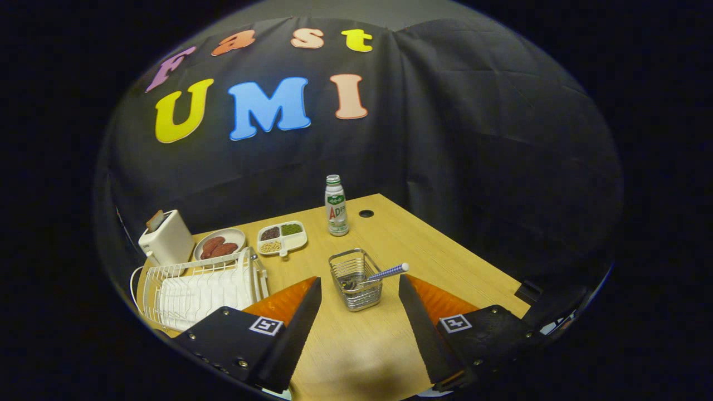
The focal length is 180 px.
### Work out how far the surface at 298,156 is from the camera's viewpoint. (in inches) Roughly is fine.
29 inches

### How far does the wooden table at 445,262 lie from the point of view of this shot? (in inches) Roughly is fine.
16 inches

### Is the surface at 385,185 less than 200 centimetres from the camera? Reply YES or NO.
YES

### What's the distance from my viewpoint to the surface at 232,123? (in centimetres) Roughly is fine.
53 centimetres

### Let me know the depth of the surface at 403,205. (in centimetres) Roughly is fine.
111 centimetres

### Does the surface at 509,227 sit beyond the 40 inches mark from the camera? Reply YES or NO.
NO

